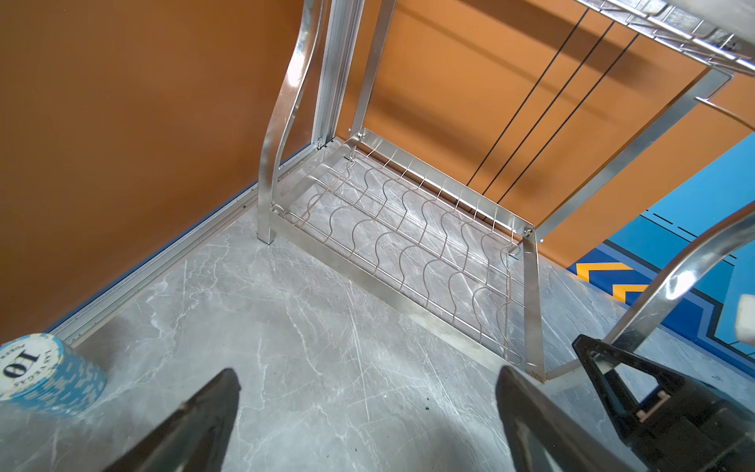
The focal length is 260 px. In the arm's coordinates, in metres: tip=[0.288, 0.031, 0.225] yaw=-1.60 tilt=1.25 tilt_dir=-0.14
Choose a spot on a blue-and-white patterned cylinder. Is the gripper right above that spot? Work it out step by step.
Blue-and-white patterned cylinder: at (56, 369)
Going straight down, the gripper lands at: (294, 454)
Gap right in the image ≈ -0.176 m
Gap up in the image ≈ 0.032 m
Image right, in the arm's axes = (cos(yaw), sin(yaw)) = (cos(-1.60), sin(-1.60)) = (-0.029, -1.000)
Image up, in the arm's axes = (-sin(yaw), cos(yaw)) = (1.000, -0.029)
Move = gap right × image right + gap up × image up = -0.176 × (-0.029, -1.000) + 0.032 × (1.000, -0.029) = (0.037, 0.175) m
Target = tip + move = (0.288, 0.031) + (0.037, 0.175) = (0.325, 0.206) m
Length of the move = √(0.037² + 0.175²) = 0.179 m
Lined up (within 0.02 m)? 0.179 ≥ 0.02, so no
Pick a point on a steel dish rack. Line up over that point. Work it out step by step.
Steel dish rack: at (394, 223)
Going straight down, the gripper lands at: (294, 454)
Gap right in the image ≈ 0.115 m
Gap up in the image ≈ 0.310 m
Image right, in the arm's axes = (cos(yaw), sin(yaw)) = (cos(-1.60), sin(-1.60)) = (-0.029, -1.000)
Image up, in the arm's axes = (-sin(yaw), cos(yaw)) = (1.000, -0.029)
Move = gap right × image right + gap up × image up = 0.115 × (-0.029, -1.000) + 0.310 × (1.000, -0.029) = (0.307, -0.124) m
Target = tip + move = (0.288, 0.031) + (0.307, -0.124) = (0.595, -0.093) m
Length of the move = √(0.307² + (-0.124)²) = 0.331 m
Already lined up (within 0.02 m)? 0.331 ≥ 0.02, so no
